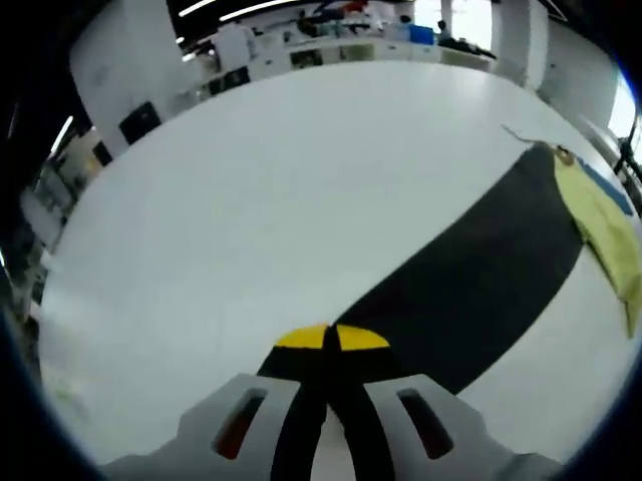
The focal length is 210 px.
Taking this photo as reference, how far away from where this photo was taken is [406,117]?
0.857 feet

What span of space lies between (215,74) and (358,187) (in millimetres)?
2065

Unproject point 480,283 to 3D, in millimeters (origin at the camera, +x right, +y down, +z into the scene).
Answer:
(108, 34, 121)

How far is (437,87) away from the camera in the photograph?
0.354 m

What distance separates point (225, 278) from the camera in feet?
0.507

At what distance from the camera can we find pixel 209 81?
4.324 feet

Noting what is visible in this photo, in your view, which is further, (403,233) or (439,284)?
(403,233)

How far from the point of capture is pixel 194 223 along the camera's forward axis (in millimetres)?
196

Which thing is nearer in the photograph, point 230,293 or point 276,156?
point 230,293

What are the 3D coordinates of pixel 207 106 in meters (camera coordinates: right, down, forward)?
(-0.381, -0.401, 0.493)

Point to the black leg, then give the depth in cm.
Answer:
(472,291), 12.0 cm

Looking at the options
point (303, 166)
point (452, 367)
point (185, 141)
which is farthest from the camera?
point (185, 141)

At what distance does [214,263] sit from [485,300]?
21.5cm

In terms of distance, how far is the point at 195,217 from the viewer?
0.201 meters

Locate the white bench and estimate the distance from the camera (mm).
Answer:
[231,210], 197 mm

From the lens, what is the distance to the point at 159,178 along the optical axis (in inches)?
11.05

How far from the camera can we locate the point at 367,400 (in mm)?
52

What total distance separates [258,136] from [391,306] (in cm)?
28.4

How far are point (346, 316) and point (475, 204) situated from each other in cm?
15.1
